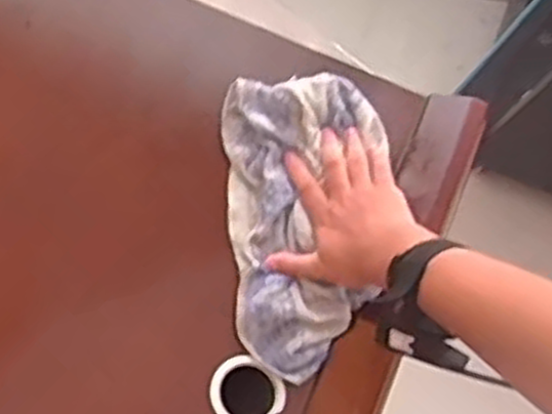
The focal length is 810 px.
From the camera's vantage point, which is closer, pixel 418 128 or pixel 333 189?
pixel 333 189

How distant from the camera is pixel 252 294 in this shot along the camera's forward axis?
0.696 metres

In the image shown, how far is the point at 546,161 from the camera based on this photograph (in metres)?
1.483

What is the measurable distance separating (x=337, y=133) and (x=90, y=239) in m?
0.242

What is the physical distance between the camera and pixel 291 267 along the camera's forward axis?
0.705 m

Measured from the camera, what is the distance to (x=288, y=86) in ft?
2.413

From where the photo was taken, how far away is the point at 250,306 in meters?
0.692

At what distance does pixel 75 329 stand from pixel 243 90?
26.4cm

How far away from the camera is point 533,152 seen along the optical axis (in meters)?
1.474

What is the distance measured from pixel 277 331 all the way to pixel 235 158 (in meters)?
0.160

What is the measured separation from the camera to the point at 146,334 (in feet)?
2.417

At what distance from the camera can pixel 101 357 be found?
0.720 meters

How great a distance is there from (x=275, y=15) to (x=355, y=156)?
973mm

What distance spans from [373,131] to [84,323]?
0.313 meters

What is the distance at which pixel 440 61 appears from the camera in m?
1.637

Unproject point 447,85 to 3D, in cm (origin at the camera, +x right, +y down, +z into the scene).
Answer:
(31.8, -22.9, 163.1)

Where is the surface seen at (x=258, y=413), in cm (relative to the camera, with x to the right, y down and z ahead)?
(-1.6, 17.6, 68.4)

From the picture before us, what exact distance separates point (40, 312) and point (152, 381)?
4.83 inches

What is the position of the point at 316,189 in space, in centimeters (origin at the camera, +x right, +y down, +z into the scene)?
(3.3, -1.5, 71.5)
